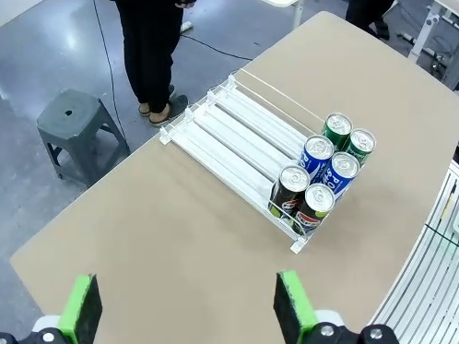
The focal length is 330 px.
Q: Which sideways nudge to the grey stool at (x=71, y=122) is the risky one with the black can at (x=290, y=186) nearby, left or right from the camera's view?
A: right
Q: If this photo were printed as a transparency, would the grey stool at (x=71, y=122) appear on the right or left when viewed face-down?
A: right
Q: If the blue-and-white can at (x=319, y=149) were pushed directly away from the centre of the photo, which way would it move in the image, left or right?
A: right
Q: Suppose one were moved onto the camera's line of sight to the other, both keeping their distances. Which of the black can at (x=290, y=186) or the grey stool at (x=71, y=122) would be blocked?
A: the grey stool
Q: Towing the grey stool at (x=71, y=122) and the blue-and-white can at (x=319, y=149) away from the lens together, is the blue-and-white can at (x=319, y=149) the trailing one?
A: yes
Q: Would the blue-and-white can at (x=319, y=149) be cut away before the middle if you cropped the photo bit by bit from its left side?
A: no
